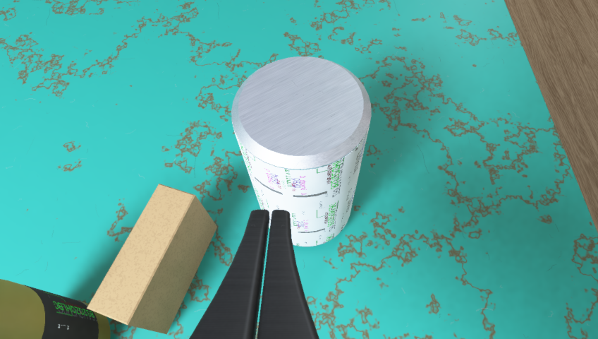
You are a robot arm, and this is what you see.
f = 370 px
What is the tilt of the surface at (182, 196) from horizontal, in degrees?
1
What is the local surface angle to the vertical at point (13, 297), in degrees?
29
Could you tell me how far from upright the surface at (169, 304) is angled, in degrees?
0
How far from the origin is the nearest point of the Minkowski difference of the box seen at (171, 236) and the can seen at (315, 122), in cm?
3.5
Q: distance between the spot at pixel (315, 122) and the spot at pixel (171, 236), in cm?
10.9
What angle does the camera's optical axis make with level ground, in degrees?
61
